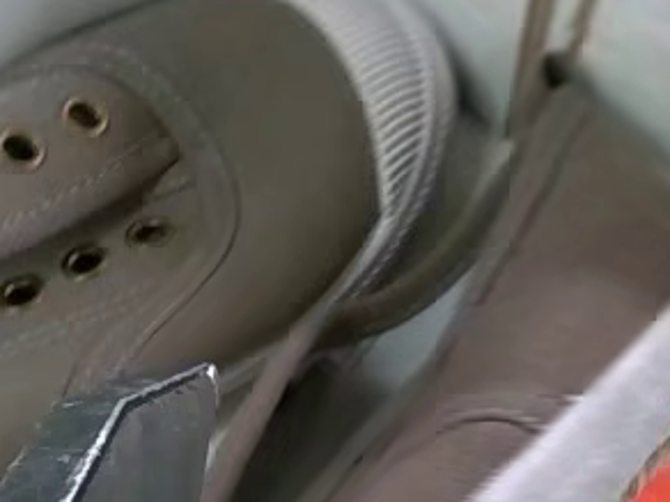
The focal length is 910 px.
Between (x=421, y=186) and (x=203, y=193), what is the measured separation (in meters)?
0.045

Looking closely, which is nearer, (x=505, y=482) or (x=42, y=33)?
(x=505, y=482)

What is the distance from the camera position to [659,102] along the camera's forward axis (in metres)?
0.171

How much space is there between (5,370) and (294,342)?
0.050 meters

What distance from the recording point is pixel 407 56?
0.619ft

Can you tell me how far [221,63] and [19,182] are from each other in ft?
0.142

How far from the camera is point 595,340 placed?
0.171 m

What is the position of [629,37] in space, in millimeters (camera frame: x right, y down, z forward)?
(54, -39, 166)

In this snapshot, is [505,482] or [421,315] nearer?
[505,482]

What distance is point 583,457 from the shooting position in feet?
0.429

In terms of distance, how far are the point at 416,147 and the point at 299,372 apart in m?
0.051

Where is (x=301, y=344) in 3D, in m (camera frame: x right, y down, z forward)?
(-0.006, 0.018, 0.171)

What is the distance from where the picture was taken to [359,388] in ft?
0.588

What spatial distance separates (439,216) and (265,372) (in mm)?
53

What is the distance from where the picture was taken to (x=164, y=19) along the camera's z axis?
0.601ft

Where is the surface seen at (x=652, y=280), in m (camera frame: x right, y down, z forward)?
(0.063, 0.006, 0.175)

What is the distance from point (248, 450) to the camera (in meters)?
0.162

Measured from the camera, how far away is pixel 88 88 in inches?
6.88

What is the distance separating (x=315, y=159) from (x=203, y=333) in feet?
0.129

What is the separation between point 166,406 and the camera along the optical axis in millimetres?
89
